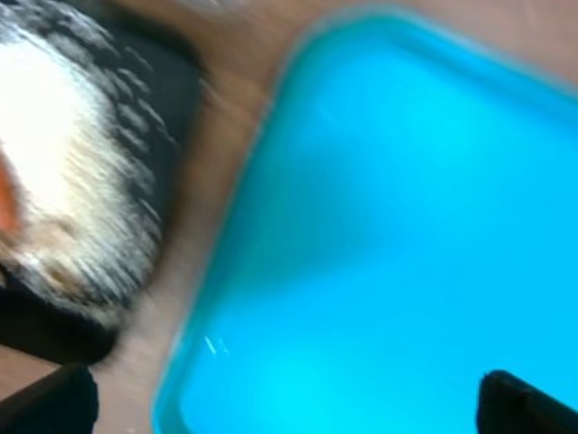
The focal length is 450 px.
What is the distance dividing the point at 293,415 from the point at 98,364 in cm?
13.1

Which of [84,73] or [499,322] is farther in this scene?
[499,322]

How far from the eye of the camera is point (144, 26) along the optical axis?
0.768 ft

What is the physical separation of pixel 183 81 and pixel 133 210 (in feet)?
0.255

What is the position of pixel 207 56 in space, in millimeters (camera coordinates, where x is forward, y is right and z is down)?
(239, -43, -85)

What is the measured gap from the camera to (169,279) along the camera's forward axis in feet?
0.884

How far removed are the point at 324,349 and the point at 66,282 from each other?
0.163 m

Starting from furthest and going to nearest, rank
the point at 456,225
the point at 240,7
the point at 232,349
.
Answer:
the point at 232,349 > the point at 456,225 > the point at 240,7

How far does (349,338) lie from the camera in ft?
0.903

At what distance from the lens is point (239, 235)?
0.257 meters

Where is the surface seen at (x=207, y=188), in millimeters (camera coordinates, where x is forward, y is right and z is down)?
(256, -46, -16)

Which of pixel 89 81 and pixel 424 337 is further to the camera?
pixel 424 337

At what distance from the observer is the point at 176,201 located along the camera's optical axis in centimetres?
25.8

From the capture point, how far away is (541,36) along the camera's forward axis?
0.235 metres

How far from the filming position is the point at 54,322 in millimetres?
272

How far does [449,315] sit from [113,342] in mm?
210

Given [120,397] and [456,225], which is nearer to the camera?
[456,225]

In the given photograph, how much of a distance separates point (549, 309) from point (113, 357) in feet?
0.898

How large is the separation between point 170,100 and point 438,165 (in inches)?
5.93

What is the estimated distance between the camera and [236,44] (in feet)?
0.780

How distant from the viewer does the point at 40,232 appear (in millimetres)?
257

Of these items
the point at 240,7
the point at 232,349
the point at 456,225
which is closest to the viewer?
the point at 240,7

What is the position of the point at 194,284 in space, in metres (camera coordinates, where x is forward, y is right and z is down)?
(0.270, -0.057, 0.041)
